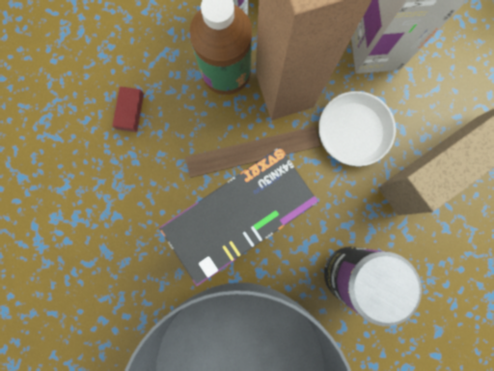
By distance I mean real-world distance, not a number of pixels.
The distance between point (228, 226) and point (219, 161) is 22.0 centimeters.
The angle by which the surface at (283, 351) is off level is 0°.
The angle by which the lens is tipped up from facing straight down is 7°.
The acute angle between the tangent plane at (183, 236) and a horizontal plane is 0°.
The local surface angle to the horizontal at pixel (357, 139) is 0°.
